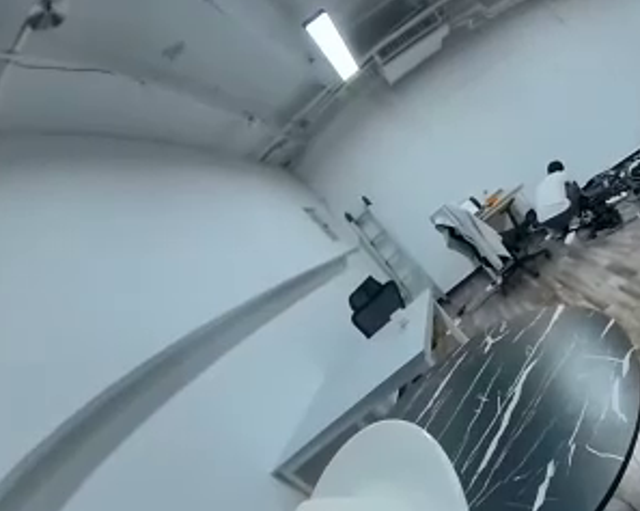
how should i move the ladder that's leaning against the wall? hold it firmly with both hands and keep it clear of the people and furniture nearby.
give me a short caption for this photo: tilted view of a workspace room
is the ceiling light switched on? yes, it's lit
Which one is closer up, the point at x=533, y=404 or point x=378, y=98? The point at x=533, y=404
